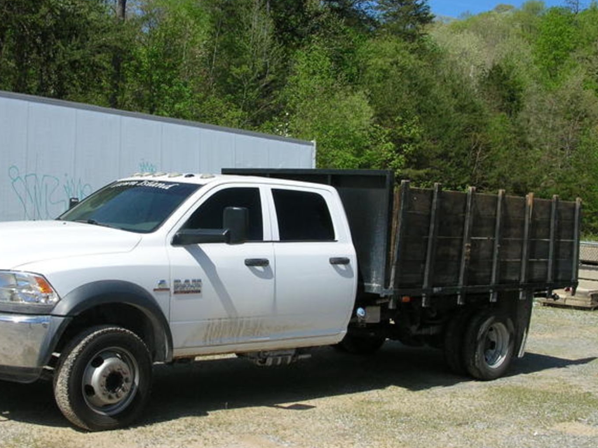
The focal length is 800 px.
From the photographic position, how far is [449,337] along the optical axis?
29.8ft

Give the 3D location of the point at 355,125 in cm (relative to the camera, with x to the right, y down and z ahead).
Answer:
(213, -376, 3087)

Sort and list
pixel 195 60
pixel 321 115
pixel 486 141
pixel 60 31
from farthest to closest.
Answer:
pixel 486 141 > pixel 195 60 > pixel 321 115 > pixel 60 31

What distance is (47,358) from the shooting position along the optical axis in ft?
18.7

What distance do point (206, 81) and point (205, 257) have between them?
1194 inches

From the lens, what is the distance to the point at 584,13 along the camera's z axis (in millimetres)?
72075

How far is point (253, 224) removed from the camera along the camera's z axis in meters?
7.15

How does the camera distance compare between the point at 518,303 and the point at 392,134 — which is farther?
the point at 392,134

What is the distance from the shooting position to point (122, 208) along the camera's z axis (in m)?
6.99

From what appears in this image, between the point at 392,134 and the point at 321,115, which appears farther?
the point at 392,134

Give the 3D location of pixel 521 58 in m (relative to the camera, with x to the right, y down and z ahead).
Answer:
(17.87, -13.35, 65.51)

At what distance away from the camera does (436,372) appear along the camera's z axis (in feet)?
31.5

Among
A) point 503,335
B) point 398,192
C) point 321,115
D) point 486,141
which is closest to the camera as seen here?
point 398,192

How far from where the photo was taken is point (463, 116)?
143 feet

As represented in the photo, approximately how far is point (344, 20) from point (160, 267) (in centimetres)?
3907

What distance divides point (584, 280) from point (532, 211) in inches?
414

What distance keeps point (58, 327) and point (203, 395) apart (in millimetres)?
2225

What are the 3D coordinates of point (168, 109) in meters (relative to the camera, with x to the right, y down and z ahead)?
(-4.97, -4.33, 30.39)

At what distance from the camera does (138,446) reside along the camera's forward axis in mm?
5752

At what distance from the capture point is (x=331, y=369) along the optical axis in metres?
9.41

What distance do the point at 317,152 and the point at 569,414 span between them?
21.9 meters

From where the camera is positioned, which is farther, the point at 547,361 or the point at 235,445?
the point at 547,361

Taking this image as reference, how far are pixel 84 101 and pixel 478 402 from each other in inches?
820
